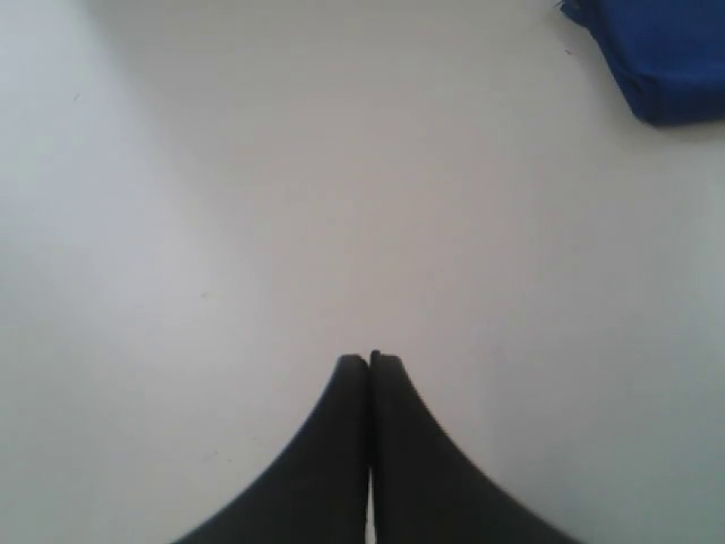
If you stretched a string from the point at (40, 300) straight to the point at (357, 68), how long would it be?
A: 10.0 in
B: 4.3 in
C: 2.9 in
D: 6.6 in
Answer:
A
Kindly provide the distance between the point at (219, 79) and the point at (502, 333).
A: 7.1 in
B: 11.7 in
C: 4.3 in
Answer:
B
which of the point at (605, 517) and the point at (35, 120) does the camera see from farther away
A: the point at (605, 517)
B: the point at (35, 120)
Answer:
B
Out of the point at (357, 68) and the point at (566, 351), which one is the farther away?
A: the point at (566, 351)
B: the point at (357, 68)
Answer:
B
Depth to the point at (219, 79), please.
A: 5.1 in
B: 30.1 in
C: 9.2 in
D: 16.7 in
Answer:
D
